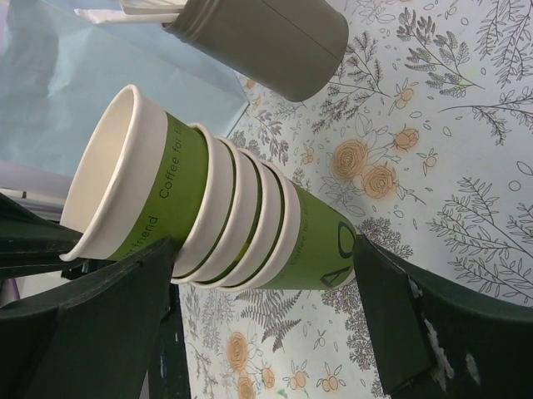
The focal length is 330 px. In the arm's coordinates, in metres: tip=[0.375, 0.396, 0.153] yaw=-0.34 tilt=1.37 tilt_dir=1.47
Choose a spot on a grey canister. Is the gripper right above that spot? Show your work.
Grey canister: pixel (266, 37)
Going straight down, the gripper lands at: (410, 277)
Gap right in the picture ≈ -0.051 m
Gap up in the picture ≈ 0.208 m
Picture right, in the arm's axes = (cos(yaw), sin(yaw)) = (cos(-0.34), sin(-0.34)) = (0.943, -0.333)
Picture up, in the arm's axes = (-sin(yaw), cos(yaw)) = (0.333, 0.943)
Move = gap right × picture right + gap up × picture up = -0.051 × (0.943, -0.333) + 0.208 × (0.333, 0.943) = (0.021, 0.213) m
Target = tip + move = (0.375, 0.396) + (0.021, 0.213) = (0.396, 0.609) m
Length of the move = √(0.021² + 0.213²) = 0.214 m
Lined up (within 0.02 m)? 0.214 ≥ 0.02, so no
